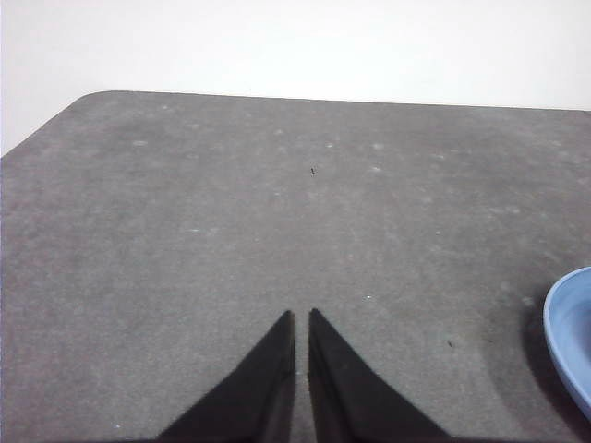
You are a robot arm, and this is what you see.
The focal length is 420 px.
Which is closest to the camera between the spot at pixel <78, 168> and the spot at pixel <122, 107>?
It's the spot at pixel <78, 168>.

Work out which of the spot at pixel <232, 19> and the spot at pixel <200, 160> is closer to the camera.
The spot at pixel <200, 160> is nearer the lens.

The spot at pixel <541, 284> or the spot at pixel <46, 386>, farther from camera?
Probably the spot at pixel <541, 284>.

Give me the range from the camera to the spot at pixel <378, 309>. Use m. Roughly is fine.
Maybe 0.30 m.

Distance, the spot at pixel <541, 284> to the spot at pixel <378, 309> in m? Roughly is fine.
Best guess: 0.14 m.

